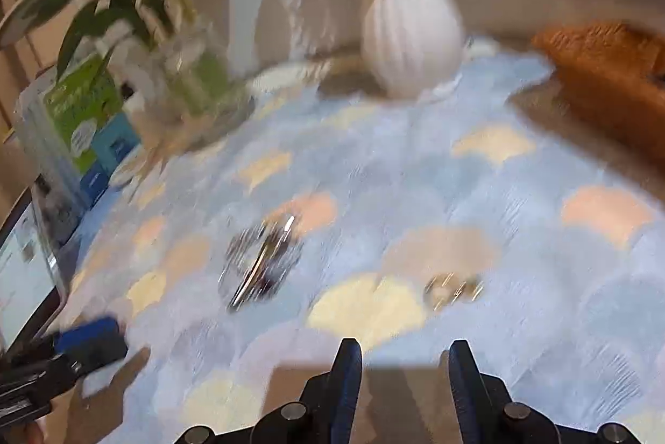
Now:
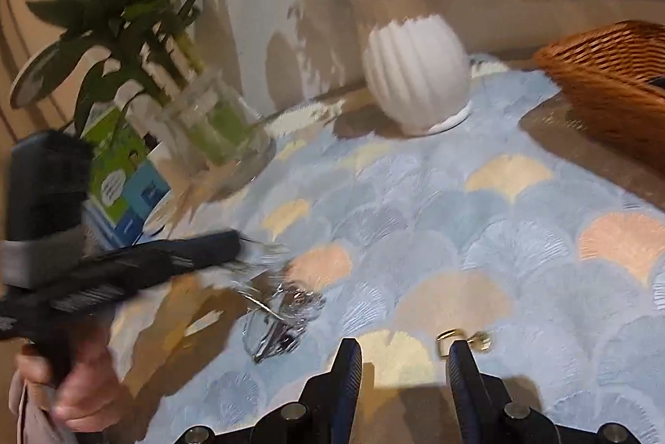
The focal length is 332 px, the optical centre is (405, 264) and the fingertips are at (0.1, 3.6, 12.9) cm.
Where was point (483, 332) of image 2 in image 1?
[470, 282]
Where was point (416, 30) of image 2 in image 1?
[422, 1]
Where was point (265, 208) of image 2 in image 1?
[242, 161]
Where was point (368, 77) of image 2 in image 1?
[364, 40]
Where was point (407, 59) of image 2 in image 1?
[408, 26]
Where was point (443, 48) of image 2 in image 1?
[445, 20]
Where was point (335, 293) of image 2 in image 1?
[317, 242]
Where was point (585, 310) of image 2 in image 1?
[568, 268]
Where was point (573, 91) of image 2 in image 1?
[565, 77]
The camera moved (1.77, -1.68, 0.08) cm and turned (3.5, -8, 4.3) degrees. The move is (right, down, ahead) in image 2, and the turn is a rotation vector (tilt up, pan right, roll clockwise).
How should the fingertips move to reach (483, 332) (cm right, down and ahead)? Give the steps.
Match in image 1: (470, 282)
Lens distortion: small
Corrected for the turn = (470, 282) rotated by (-3.5, 8, -4.3) degrees = (522, 297)
Disparity in x = 522 - 483 = 39 px
Pixels from centre = 522 - 405 = 117 px
Depth = (focal length * move right - pixels from centre * move ahead) / disparity = (332 * 1.77 - 117 * 0.08) / 39 = (587.64 - 9.36) / 39 = 578.28 / 39 = 14.8 cm
Right of the camera = (x - centre x) * depth / focal length = (483 - 405) * 14.8 / 332 = 3.5 cm
Down from the camera = (y - centre y) * depth / focal length = (332 - 264) * 14.8 / 332 = 3.0 cm
Offset = (right, down, depth) - fingertips = (3.5, 3.0, 14.8) - (0.1, 3.6, 12.9) = (3.4, -0.6, 1.9) cm
Between the fingers? no
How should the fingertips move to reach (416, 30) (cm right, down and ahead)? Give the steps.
Match in image 1: (422, 1)
Lens distortion: too large to triangulate
Depth ~ 21.4 cm
Right of the camera ~ 0.9 cm
Down from the camera ~ -18.4 cm
Offset = (right, down, depth) - fingertips = (0.9, -18.4, 21.4) - (0.1, 3.6, 12.9) = (0.8, -22.0, 8.5) cm
Between the fingers? no
